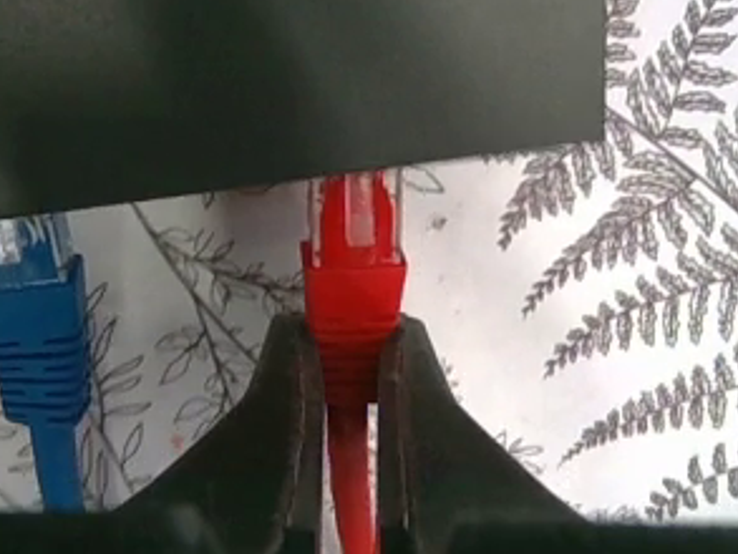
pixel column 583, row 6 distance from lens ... 4.2 inches
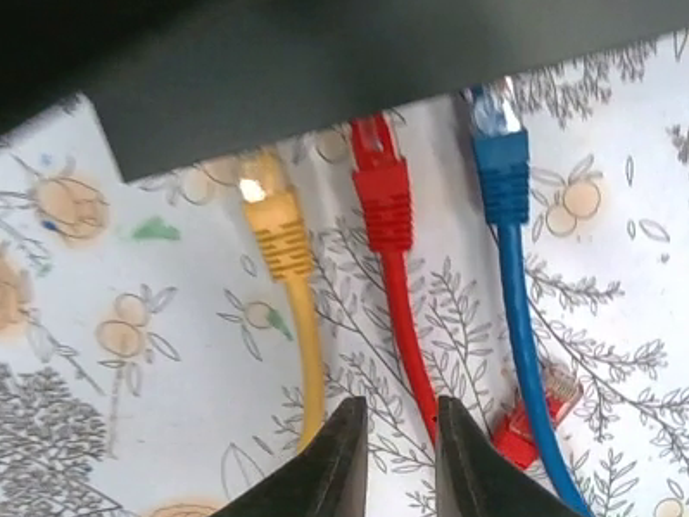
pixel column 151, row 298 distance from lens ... 7.7 inches
